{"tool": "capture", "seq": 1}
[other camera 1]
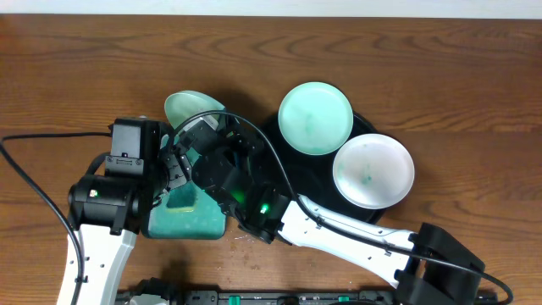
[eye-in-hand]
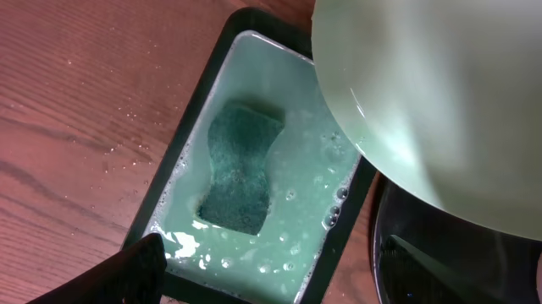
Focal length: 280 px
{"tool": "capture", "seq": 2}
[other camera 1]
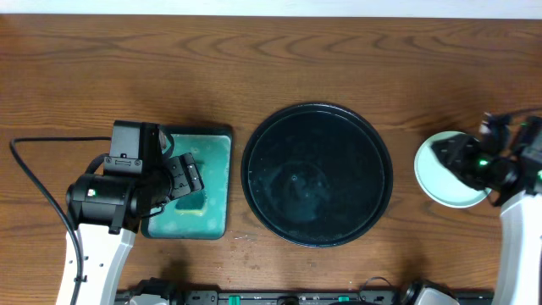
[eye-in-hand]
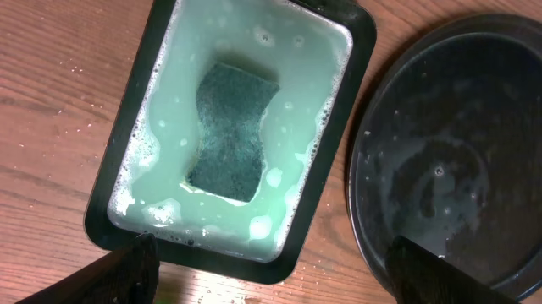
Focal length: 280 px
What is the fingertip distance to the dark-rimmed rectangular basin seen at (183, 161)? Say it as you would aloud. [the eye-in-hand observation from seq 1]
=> twenty centimetres
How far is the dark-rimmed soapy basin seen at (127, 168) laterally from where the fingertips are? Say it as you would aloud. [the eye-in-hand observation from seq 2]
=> left by thirteen centimetres
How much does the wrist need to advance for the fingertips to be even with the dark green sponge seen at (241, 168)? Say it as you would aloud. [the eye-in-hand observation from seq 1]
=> seventeen centimetres
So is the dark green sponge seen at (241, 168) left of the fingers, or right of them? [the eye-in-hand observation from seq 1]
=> left
